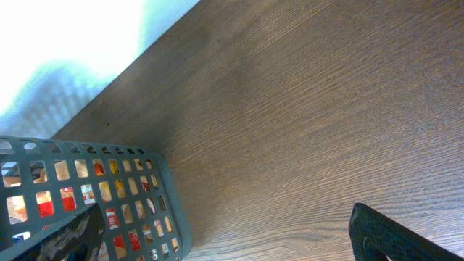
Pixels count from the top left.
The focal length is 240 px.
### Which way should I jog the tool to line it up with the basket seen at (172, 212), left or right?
left

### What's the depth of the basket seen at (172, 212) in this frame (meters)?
0.402

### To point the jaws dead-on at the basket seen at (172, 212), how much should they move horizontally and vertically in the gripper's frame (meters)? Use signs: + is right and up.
-0.101, -0.226

